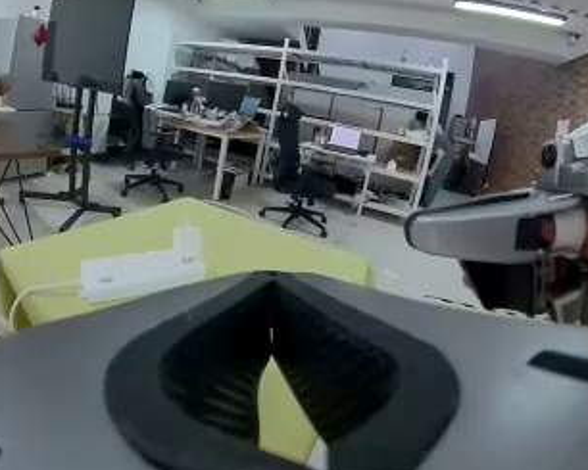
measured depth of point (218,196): 2.84m
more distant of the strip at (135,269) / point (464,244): The strip at (135,269)
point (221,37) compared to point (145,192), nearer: Point (145,192)
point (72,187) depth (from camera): 1.88m
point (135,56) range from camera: 2.92m
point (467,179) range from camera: 5.98m
